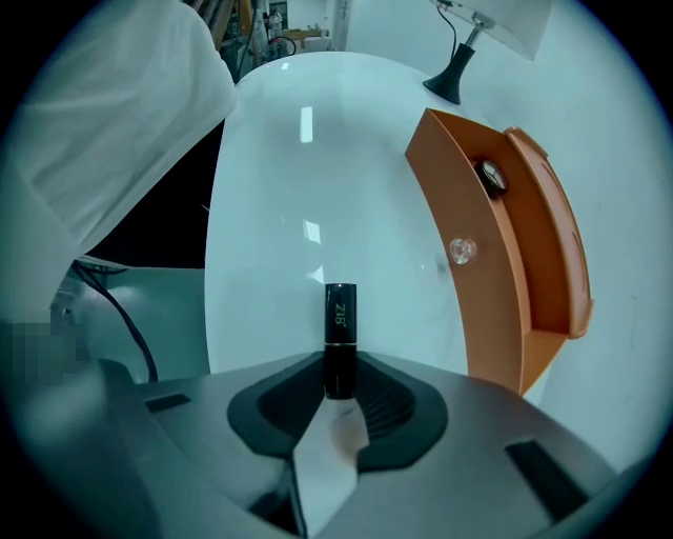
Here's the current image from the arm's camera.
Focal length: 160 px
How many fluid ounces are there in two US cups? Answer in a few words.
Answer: 16 US fluid ounces
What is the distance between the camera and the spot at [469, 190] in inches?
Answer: 3.4 inches.
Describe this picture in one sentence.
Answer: A gripper holds a small black tube over a glossy white surface, with an open orange-brown drawer holding a small dark item on the right and a lamp near the top.
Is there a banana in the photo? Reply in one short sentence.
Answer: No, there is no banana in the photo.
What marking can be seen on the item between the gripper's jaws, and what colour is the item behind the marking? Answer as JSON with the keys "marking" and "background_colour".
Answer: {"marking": "small lettering running along its length", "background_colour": "black"}
